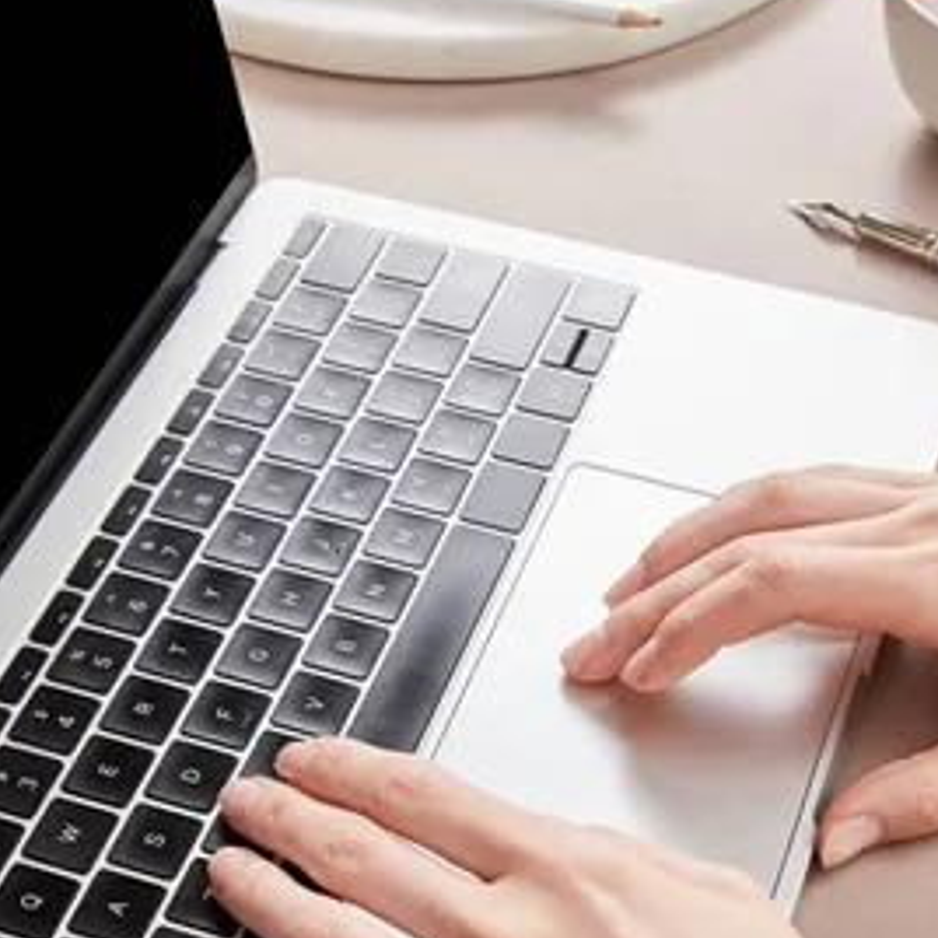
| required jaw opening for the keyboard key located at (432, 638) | 1.7 cm. |
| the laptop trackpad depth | 75.6 cm. |
